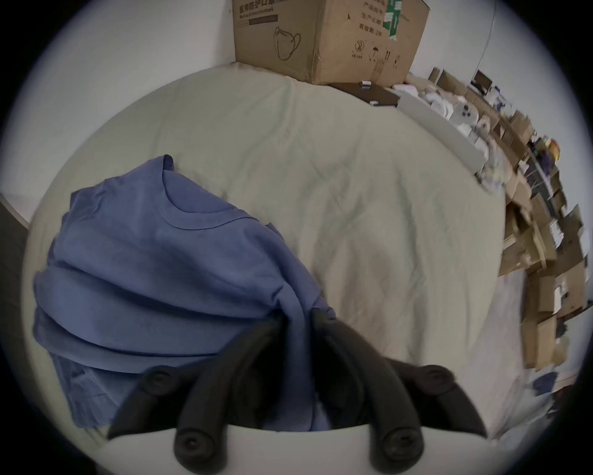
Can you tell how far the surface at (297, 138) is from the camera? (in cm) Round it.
I'd say 19 cm.
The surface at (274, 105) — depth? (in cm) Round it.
23 cm from the camera.
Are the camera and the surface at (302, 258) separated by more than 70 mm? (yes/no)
Yes.
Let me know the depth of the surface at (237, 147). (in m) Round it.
About 0.18 m.
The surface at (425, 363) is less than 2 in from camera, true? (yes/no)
No.
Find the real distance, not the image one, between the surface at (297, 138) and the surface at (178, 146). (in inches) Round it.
Straight line: 6 in.
